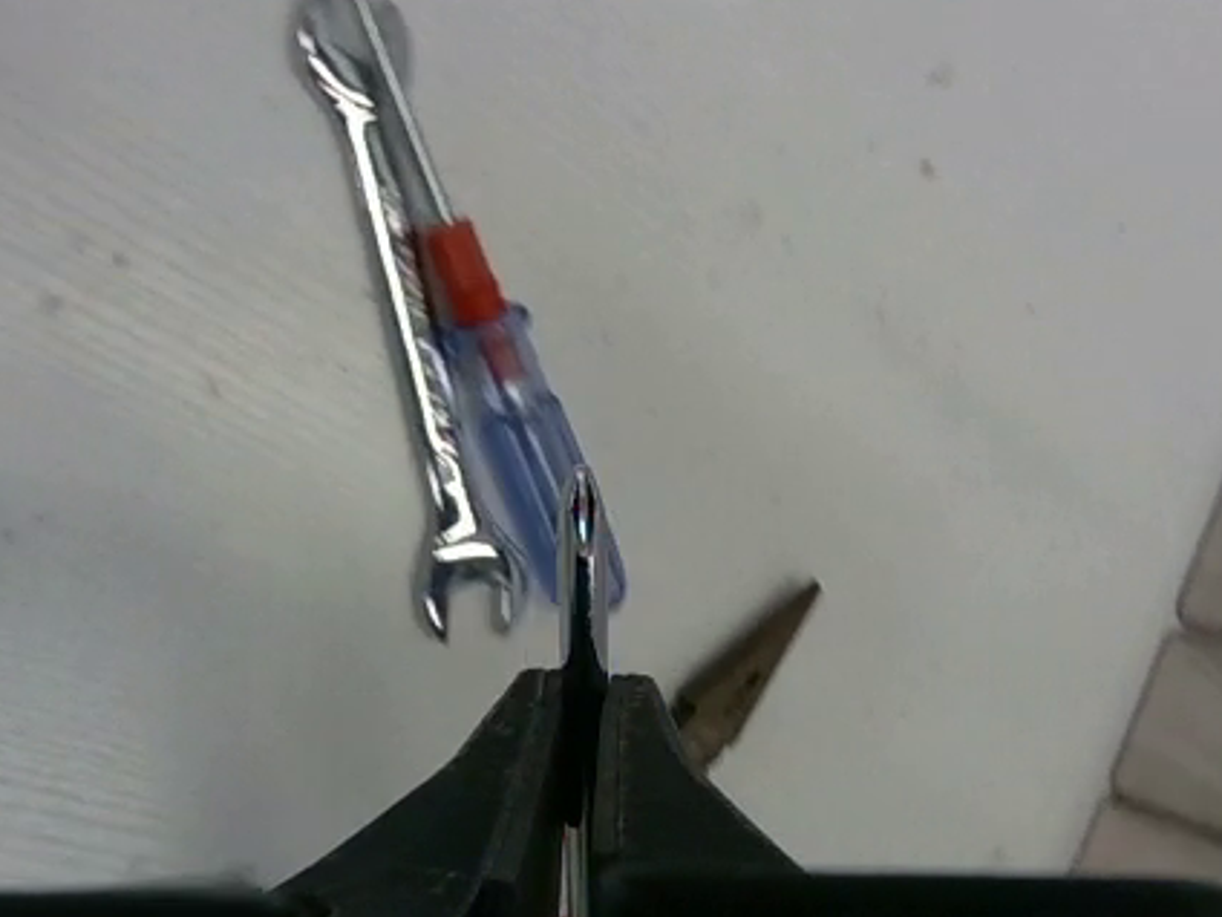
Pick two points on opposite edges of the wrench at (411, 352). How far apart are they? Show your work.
Real size ≈ 13.0 cm
Edge pixels: (325, 5), (468, 578)
Size in pixels = √((468 − 325)² + (578 − 5)²) = 591 px
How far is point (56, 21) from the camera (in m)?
0.206
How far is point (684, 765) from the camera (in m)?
0.107
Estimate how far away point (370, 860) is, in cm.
8.4
